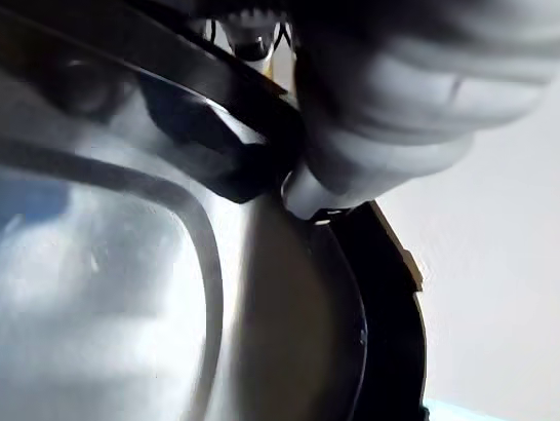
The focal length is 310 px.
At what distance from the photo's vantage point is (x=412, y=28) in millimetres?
57

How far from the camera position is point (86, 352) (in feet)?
0.568

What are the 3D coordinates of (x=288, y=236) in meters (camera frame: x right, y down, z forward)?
(0.005, 0.015, 0.180)

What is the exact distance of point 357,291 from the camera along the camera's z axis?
166mm

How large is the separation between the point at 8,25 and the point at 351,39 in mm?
170

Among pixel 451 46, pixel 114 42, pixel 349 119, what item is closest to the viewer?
pixel 451 46

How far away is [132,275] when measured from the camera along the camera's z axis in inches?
7.12

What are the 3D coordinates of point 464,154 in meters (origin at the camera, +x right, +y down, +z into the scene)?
(0.052, -0.016, 0.085)

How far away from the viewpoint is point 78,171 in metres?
0.177

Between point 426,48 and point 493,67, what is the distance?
0.015 metres

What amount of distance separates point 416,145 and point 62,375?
19.9cm

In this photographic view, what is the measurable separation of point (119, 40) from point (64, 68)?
0.034 m

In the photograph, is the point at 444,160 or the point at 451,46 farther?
the point at 444,160

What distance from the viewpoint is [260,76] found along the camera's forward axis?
121 millimetres

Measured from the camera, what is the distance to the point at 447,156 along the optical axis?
8.4 cm

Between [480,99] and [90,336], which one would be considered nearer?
[480,99]

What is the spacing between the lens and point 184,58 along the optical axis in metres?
0.156

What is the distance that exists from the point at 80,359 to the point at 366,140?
18.5cm

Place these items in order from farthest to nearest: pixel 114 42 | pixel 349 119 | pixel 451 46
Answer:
1. pixel 114 42
2. pixel 349 119
3. pixel 451 46

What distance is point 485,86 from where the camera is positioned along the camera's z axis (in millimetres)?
64

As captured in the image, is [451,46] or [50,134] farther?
[50,134]

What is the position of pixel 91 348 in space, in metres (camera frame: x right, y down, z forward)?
(-0.101, 0.074, 0.174)

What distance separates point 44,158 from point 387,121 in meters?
0.178
